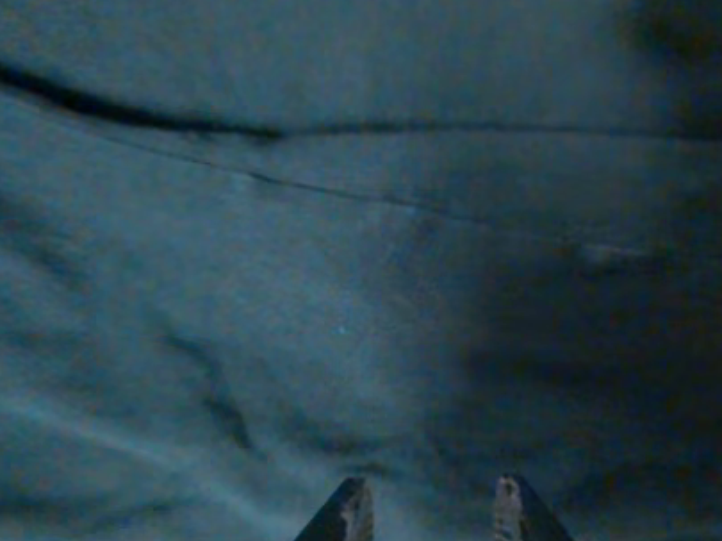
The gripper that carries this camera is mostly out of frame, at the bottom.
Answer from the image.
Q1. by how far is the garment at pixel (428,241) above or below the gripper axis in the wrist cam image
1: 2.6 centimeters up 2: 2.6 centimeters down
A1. 1: 2.6 centimeters up

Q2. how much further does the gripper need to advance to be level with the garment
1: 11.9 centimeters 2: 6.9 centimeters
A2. 2: 6.9 centimeters

